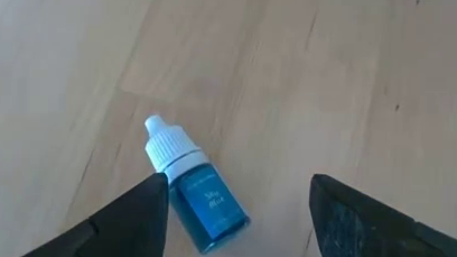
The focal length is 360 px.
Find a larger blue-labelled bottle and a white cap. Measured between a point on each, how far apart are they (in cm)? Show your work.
Larger blue-labelled bottle: at (205, 204), depth ~ 11.0 cm
White cap: at (176, 154), depth ~ 11.6 cm
Offset across the image ~ 1.8 cm
Depth offset = 11.6 - 11.0 = 0.6 cm
Total distance = sqrt(offset across the image**2 + depth offset**2) = sqrt(1.8**2 + 0.6**2) = 1.9 cm
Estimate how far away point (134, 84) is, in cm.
14.3
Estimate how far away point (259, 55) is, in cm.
14.2
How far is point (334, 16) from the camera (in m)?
0.145
